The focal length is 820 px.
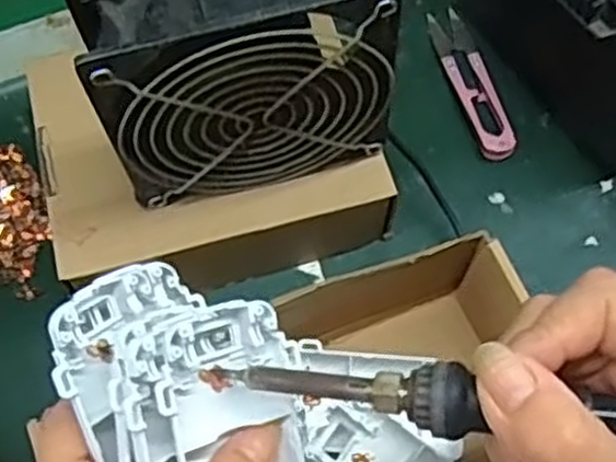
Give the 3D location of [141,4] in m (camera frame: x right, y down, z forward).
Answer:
(-0.062, -0.084, 0.299)

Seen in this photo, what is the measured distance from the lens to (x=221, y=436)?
280mm

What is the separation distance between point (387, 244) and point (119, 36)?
7.76 inches

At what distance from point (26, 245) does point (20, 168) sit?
0.047 m

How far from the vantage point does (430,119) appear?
1.535 feet

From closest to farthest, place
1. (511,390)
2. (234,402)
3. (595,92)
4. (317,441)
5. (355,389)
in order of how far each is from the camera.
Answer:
1. (511,390)
2. (355,389)
3. (234,402)
4. (317,441)
5. (595,92)

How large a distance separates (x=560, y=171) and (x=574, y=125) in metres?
0.026

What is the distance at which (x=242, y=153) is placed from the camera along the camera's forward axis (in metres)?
0.356

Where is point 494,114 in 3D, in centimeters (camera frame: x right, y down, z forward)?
(10.4, -6.6, 46.2)

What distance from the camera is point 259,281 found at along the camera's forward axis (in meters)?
0.427

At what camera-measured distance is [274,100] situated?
326 mm

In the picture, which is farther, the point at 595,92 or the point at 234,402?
the point at 595,92

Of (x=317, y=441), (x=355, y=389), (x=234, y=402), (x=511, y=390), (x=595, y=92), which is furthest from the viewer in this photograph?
(x=595, y=92)

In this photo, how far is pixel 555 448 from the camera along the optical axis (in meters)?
0.225

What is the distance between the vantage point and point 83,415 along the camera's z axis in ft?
0.912

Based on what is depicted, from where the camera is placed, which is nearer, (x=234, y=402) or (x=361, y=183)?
(x=234, y=402)

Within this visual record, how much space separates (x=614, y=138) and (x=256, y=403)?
9.83 inches

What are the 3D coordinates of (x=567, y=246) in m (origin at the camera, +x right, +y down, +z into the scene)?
(0.136, 0.008, 0.436)

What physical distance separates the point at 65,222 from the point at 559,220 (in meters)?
0.256

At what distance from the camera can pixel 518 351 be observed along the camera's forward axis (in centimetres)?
24.5

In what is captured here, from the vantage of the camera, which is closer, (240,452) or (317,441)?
(240,452)

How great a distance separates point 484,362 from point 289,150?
155 millimetres

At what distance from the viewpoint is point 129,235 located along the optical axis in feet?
1.240
